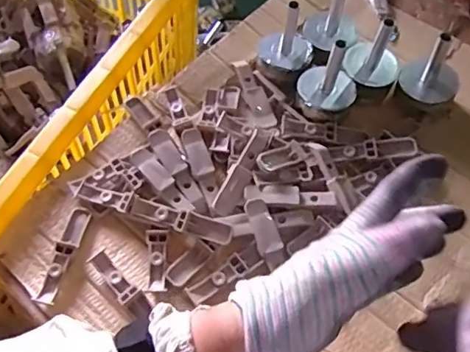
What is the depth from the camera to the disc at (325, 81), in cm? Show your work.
Opposite edges: (336, 40), (335, 120)
Real size across the line of sight ≈ 8.2 cm
Size in the image = √((336 − 335)² + (120 − 40)²) = 80 px
Focal length ≈ 520 px
Distance from the camera = focal length × real size ÷ size in the image = 520 × 8.2 ÷ 80 = 53.3 cm
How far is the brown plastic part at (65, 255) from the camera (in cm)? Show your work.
Opposite edges: (85, 207), (40, 303)
Real size across the line of sight ≈ 9.9 cm
Size in the image = √((85 − 40)² + (303 − 207)²) = 106 px
Distance from the camera = focal length × real size ÷ size in the image = 520 × 9.9 ÷ 106 = 48.6 cm
